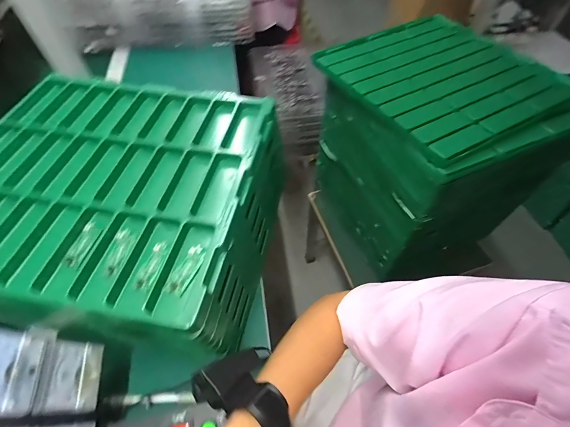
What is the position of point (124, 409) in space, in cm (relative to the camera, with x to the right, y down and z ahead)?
(-20.0, 24.6, 36.1)

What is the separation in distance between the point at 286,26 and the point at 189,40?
76.7 centimetres

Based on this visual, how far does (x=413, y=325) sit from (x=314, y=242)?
0.947 m

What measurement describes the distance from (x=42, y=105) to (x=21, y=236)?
257 millimetres

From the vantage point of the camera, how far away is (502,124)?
0.638 m

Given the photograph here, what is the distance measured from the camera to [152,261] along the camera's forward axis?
1.078 ft

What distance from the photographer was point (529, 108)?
524mm

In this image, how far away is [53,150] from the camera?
434mm

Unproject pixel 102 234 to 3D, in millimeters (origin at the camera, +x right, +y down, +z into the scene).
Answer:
(-214, 26, 353)

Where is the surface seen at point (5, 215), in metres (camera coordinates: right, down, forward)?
(-0.336, 0.004, 0.364)

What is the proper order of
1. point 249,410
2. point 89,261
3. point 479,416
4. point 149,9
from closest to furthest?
1. point 479,416
2. point 249,410
3. point 89,261
4. point 149,9

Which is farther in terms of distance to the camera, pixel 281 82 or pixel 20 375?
pixel 281 82

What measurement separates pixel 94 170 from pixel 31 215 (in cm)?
8.9

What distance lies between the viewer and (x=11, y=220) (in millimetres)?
359

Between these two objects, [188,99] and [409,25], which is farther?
[409,25]

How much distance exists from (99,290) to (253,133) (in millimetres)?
275

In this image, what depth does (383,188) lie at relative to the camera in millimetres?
612

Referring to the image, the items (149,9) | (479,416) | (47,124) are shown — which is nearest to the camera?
(479,416)

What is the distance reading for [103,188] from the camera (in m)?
0.385

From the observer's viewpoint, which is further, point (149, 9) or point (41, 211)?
point (149, 9)

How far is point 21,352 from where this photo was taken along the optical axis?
265 mm

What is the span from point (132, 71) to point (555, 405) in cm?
122.4

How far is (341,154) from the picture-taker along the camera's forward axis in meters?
0.759
